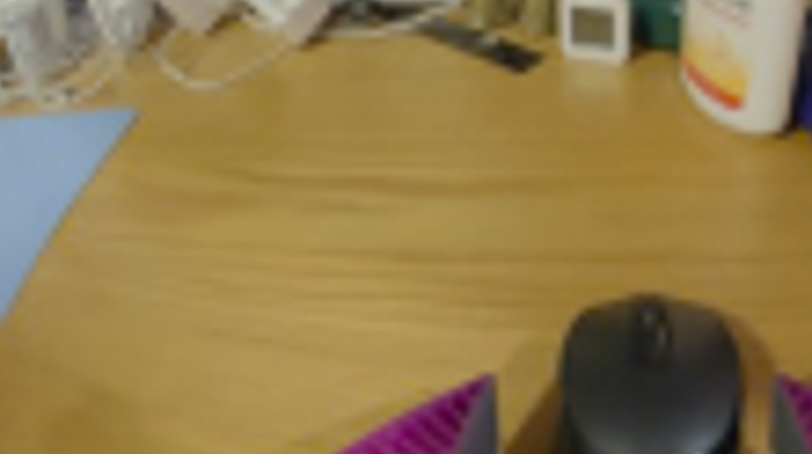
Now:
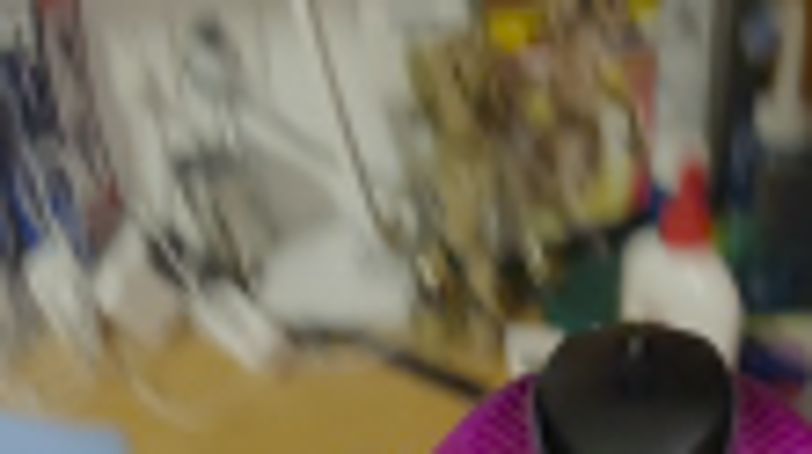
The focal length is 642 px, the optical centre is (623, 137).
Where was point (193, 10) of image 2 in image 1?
out of view
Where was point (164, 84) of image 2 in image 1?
out of view
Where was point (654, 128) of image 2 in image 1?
out of view
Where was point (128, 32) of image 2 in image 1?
out of view
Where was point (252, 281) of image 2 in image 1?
out of view
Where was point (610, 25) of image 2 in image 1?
out of view
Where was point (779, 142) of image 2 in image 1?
out of view
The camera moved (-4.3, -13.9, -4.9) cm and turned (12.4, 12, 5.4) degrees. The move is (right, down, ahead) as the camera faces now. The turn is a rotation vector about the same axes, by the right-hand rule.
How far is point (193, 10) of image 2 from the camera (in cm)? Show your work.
In image 1: out of view, so can't triangulate
Depth: about 47.5 cm
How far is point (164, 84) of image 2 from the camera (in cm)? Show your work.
In image 1: out of view, so can't triangulate
Depth: about 48.6 cm
